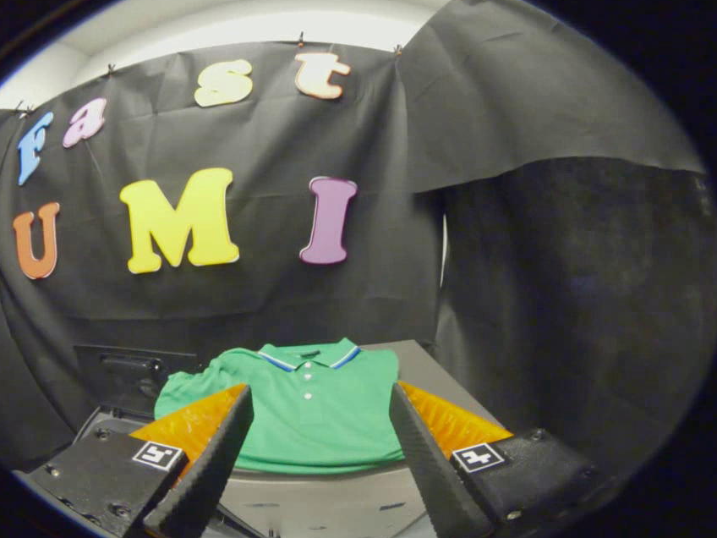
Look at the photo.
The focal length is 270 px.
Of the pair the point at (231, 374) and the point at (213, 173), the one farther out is the point at (213, 173).
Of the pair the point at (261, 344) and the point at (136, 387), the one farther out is the point at (261, 344).
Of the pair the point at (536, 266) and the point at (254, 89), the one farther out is the point at (254, 89).
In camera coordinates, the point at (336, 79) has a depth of 698 millimeters.
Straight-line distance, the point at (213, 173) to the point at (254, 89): 364 millimeters.
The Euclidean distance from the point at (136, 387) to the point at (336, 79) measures 1183 millimeters.
